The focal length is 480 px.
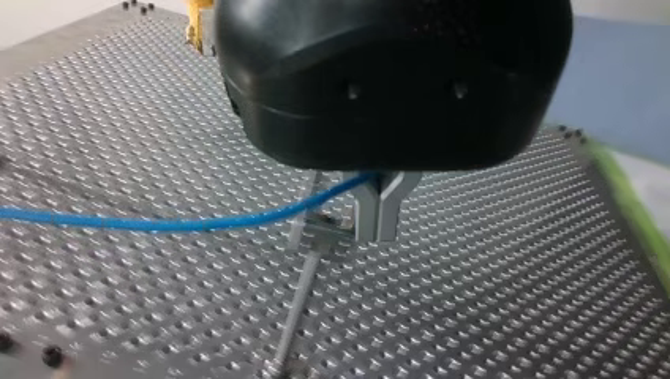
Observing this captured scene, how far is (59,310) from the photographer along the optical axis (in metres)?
0.306

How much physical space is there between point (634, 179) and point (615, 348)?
442 mm

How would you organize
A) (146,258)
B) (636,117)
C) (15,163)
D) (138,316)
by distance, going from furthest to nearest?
(636,117) > (15,163) > (146,258) > (138,316)

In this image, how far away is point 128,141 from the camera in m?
0.480

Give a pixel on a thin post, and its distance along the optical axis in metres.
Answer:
[299, 308], 0.282 metres

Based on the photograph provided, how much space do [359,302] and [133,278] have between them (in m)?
0.169

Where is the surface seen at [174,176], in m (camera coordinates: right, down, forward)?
(-0.154, -0.023, 0.453)

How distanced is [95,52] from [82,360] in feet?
1.558

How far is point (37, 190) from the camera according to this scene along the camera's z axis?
39.0 cm

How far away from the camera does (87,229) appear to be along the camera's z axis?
1.210ft

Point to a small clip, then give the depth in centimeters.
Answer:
[326, 228], 23.9 centimeters

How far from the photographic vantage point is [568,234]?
21.97 inches

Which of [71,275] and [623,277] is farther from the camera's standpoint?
[623,277]

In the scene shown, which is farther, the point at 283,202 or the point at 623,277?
the point at 623,277

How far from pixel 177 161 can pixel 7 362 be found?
0.794ft

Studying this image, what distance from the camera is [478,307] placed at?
0.415 m

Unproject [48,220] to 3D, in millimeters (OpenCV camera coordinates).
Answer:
(-213, 15, 354)

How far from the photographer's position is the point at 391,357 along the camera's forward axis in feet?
1.133

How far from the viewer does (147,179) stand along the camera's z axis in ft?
1.443
